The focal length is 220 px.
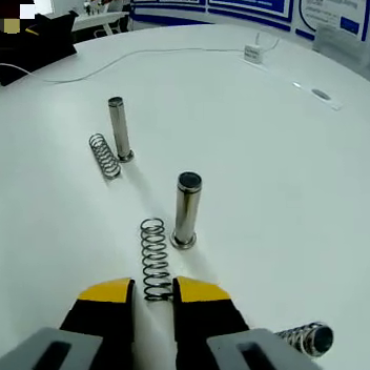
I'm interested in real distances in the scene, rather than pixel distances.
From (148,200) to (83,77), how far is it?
12.16 inches

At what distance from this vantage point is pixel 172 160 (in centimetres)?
19.5

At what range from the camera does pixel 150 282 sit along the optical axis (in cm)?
12.3

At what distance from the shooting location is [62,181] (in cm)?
17.1

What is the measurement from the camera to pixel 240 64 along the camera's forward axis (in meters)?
0.398

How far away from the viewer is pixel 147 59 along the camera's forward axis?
1.306 feet

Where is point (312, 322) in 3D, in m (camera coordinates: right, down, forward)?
(0.086, 0.088, 0.105)

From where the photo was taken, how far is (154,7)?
289.3 centimetres

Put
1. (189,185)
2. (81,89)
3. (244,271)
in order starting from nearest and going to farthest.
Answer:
(189,185) < (244,271) < (81,89)

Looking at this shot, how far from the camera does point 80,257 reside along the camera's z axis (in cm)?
12.8

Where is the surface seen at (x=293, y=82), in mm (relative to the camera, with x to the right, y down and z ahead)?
(219, -194, 363)

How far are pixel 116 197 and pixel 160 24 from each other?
4.008m

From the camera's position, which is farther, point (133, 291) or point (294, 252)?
point (294, 252)

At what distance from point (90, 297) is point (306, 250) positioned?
0.142 m

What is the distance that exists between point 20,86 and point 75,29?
1736 millimetres

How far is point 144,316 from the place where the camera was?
0.357ft
